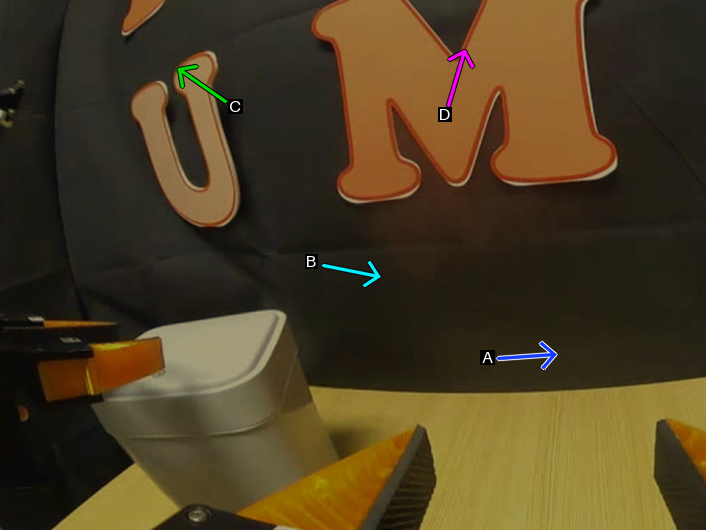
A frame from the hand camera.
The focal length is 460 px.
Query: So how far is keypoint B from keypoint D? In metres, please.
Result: About 0.333 metres
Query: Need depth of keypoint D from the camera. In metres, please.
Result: About 0.416 metres
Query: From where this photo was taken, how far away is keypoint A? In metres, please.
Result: About 0.541 metres
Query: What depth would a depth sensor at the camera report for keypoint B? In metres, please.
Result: About 0.594 metres
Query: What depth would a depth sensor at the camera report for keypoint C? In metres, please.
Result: About 0.583 metres
